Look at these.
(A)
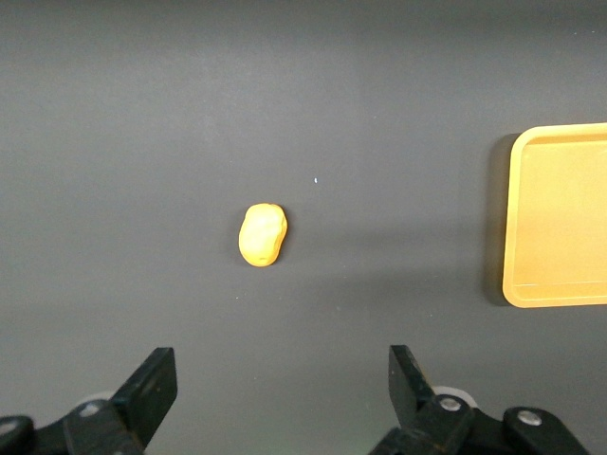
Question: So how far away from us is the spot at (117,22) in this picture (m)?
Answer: From the lens, the spot at (117,22) is about 0.495 metres away.

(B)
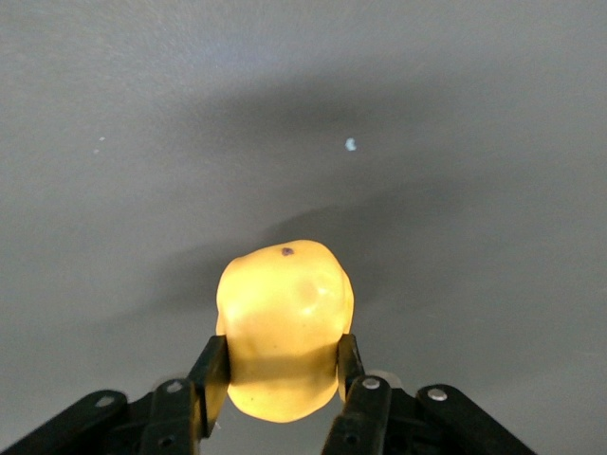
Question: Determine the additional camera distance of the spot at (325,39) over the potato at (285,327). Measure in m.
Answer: Taking the potato at (285,327) as the reference, the spot at (325,39) is farther away by 0.034 metres.

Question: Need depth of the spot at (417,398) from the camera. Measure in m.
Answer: The depth of the spot at (417,398) is 0.114 metres.

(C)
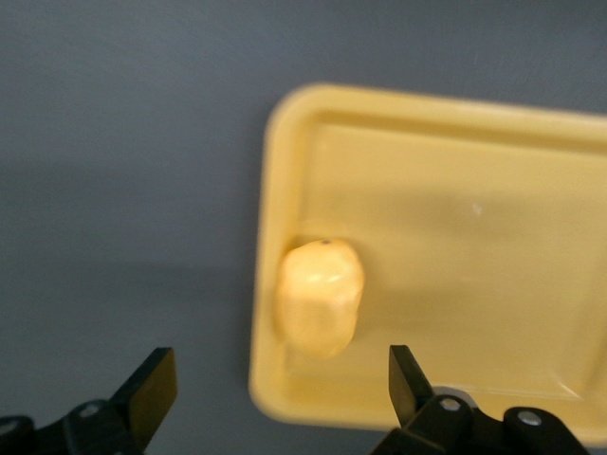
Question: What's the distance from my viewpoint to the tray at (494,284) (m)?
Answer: The distance from the camera to the tray at (494,284) comes out to 0.303 metres.

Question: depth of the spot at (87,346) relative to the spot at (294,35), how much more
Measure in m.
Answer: The depth of the spot at (87,346) exceeds that of the spot at (294,35) by 0.074 metres.

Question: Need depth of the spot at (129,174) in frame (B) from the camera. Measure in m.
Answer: From where the picture was taken, the spot at (129,174) in frame (B) is about 0.186 metres away.

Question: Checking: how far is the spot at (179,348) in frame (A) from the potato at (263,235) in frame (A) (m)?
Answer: Measured in 3D, the distance from the spot at (179,348) in frame (A) to the potato at (263,235) in frame (A) is 0.253 metres.

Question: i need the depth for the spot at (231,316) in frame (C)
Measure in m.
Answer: The spot at (231,316) in frame (C) sits 0.316 metres from the camera.

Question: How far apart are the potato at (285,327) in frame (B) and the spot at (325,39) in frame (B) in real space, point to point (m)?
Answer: Measured in 3D, the distance from the potato at (285,327) in frame (B) to the spot at (325,39) in frame (B) is 0.134 metres.

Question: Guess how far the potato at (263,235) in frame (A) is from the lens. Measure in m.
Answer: The potato at (263,235) in frame (A) is at a depth of 0.509 metres.

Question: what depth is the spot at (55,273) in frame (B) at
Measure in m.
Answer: The z-distance from the camera to the spot at (55,273) in frame (B) is 0.200 metres.

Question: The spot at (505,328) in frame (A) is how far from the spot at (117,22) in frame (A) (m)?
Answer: The distance separating the spot at (117,22) in frame (A) and the spot at (505,328) in frame (A) is roughly 0.729 metres.

